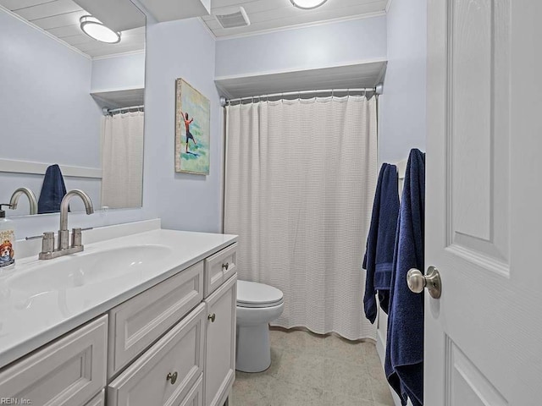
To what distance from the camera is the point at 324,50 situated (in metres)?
1.99

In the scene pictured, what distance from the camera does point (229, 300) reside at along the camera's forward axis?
125 cm

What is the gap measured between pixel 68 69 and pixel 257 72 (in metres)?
1.37

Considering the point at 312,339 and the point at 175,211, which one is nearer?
the point at 175,211

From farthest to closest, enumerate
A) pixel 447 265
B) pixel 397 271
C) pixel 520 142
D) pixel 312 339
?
pixel 312 339 → pixel 397 271 → pixel 447 265 → pixel 520 142

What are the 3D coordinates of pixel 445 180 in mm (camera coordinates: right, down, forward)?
(396, -51, 613)

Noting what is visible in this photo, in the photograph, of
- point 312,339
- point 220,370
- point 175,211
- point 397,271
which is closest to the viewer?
point 397,271

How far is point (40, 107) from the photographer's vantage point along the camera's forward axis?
3.13ft

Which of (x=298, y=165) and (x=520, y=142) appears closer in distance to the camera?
(x=520, y=142)

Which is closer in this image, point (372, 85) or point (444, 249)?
point (444, 249)

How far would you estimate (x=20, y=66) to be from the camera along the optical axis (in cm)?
90

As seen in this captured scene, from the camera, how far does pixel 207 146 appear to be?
2.07 m

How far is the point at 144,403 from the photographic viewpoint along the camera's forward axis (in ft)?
2.28

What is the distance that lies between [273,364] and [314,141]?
5.35 ft

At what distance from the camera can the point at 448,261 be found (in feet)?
1.94

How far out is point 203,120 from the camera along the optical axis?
2000 mm

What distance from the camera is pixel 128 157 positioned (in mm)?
1325

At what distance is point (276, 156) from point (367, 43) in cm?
104

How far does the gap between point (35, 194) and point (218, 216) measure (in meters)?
1.47

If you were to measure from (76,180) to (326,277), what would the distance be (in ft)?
5.74

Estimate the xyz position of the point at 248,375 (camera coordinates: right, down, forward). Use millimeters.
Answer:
(-138, 1056, 1651)

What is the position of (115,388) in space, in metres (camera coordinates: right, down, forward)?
(-0.33, 0.40, 0.58)

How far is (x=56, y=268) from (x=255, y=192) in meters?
1.58
